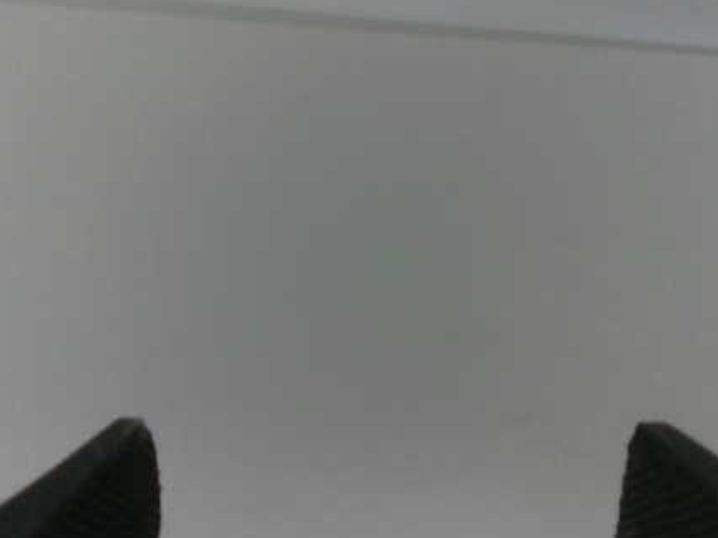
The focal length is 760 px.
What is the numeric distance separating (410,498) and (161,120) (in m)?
0.199

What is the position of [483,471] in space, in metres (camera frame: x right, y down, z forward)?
(0.052, 0.084, 0.319)

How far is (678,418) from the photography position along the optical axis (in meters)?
0.323

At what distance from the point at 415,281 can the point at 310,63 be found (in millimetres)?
112

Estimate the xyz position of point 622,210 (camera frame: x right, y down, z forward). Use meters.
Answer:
(0.117, -0.026, 0.344)

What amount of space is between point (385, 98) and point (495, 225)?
0.257ft

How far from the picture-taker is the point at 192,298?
1.082 ft

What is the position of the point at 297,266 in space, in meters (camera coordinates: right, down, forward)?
(-0.027, -0.001, 0.338)

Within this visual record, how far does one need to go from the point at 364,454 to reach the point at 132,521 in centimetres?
22.2

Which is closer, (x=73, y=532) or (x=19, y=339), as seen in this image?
(x=73, y=532)

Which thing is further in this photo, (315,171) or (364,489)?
(315,171)

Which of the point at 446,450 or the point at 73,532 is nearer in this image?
the point at 73,532

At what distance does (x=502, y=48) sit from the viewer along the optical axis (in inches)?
14.23

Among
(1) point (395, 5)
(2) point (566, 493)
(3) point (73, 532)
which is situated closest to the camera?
(3) point (73, 532)

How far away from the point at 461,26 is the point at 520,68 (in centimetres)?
3.4

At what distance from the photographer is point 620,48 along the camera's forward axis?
0.362 metres

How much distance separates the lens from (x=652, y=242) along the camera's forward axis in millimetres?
340

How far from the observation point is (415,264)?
33.9cm

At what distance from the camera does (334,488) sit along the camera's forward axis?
31.8cm

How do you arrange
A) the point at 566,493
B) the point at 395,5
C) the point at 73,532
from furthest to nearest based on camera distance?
the point at 395,5 → the point at 566,493 → the point at 73,532

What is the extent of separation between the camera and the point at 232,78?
35.2 centimetres

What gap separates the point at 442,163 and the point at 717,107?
0.422ft

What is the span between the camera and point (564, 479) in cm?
31.8
